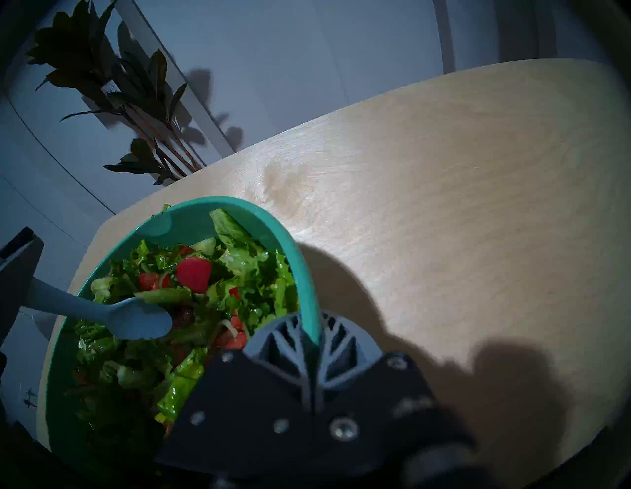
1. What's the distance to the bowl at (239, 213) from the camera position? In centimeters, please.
Looks like 15 centimeters.
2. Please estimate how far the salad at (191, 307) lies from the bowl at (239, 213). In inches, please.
3 inches
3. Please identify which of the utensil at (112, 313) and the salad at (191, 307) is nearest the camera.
The utensil, by the look of it.
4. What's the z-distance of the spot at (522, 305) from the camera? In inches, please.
It's roughly 5 inches from the lens.
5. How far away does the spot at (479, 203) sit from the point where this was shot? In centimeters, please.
18 centimeters.
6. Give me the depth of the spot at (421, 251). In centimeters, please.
Approximately 17 centimeters.
